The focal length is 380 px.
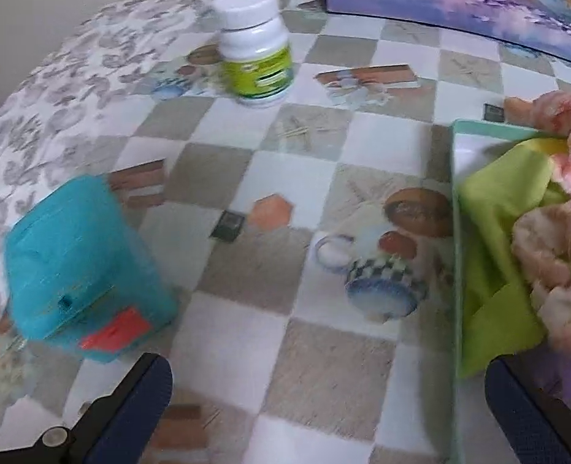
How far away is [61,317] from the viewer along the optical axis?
6.13 inches

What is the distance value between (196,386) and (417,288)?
0.485 feet

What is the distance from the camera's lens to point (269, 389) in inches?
7.97

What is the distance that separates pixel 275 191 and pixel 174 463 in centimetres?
19.6

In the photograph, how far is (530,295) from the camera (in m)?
0.157

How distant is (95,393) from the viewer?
21.4 centimetres

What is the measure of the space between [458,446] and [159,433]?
6.77 inches

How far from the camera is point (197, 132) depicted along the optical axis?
12.63 inches

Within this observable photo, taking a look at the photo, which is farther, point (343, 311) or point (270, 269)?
point (270, 269)

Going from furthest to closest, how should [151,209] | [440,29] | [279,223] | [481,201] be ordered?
[440,29] > [151,209] > [279,223] > [481,201]

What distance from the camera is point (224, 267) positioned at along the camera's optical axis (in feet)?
0.812

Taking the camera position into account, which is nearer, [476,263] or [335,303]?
[476,263]

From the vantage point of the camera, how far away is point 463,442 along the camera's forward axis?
165 millimetres

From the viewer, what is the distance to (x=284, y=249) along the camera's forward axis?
9.75 inches

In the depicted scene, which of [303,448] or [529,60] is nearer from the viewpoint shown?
[303,448]

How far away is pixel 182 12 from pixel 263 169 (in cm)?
36.2

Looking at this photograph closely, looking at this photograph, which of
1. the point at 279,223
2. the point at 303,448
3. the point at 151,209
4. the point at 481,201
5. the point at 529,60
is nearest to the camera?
the point at 303,448

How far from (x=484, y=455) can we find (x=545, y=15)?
436 millimetres

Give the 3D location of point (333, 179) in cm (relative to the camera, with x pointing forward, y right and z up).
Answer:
(27.1, 3.5, 3.8)

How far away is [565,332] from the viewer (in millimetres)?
132

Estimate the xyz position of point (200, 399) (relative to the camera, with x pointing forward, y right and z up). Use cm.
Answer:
(20.4, -5.2, -9.9)

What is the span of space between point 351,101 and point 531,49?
0.806ft

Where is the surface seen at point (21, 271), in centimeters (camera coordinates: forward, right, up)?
(16.4, -14.1, -1.9)
